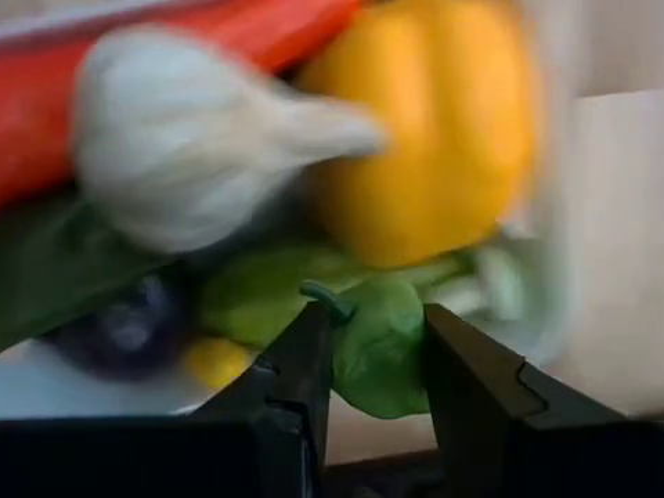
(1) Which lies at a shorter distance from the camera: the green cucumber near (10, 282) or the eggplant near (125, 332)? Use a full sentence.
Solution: Between the green cucumber near (10, 282) and the eggplant near (125, 332), the one more in the foreground is the green cucumber.
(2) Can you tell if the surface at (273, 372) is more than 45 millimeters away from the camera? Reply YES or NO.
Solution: YES.
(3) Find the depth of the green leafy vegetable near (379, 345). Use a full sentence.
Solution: Judging by eye, the green leafy vegetable near (379, 345) is 94 millimeters from the camera.
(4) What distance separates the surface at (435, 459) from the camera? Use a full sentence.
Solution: The surface at (435, 459) has a depth from the camera of 247 millimeters.
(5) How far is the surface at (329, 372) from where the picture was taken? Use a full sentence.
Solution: Seen from the camera, the surface at (329, 372) lies at a depth of 91 millimeters.
